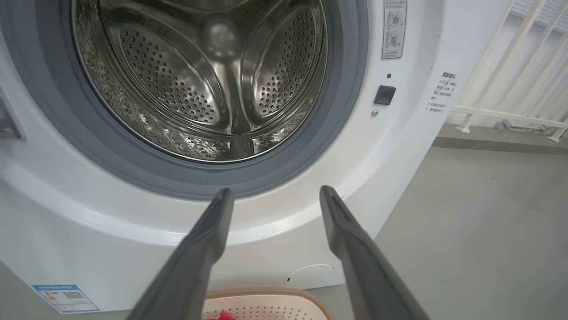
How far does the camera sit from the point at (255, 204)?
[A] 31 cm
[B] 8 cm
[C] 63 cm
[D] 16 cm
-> A
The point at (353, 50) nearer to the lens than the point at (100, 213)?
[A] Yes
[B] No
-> A
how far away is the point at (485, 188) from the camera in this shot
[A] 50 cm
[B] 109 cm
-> B
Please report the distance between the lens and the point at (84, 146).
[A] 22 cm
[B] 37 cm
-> A
